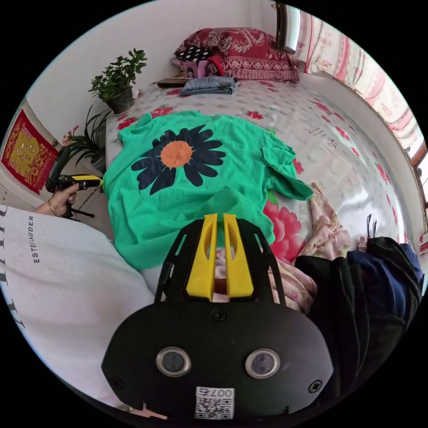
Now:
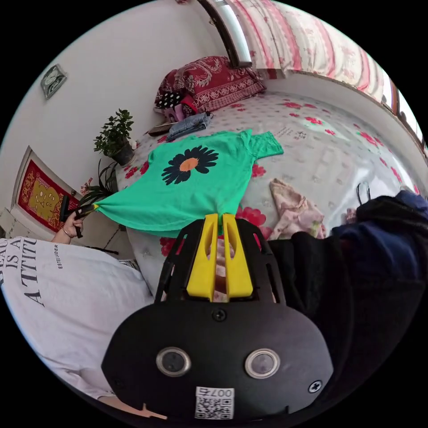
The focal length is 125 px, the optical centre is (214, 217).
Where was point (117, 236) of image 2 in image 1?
[95, 196]
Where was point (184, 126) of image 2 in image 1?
[206, 84]
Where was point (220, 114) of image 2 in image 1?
[248, 85]
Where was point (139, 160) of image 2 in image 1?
[139, 109]
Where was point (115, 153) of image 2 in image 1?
[112, 97]
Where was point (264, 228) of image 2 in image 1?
[300, 240]
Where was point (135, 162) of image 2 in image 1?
[134, 112]
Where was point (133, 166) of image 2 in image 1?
[129, 116]
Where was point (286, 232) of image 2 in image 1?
[322, 250]
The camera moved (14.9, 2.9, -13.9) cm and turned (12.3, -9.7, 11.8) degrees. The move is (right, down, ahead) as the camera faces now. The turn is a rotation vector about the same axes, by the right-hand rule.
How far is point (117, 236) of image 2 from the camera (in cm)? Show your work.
Match in image 1: (95, 196)
Lens distortion: too large to triangulate
Depth: about 198.1 cm
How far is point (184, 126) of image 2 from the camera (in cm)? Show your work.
Match in image 1: (206, 84)
Lens distortion: too large to triangulate
Depth: about 91.9 cm
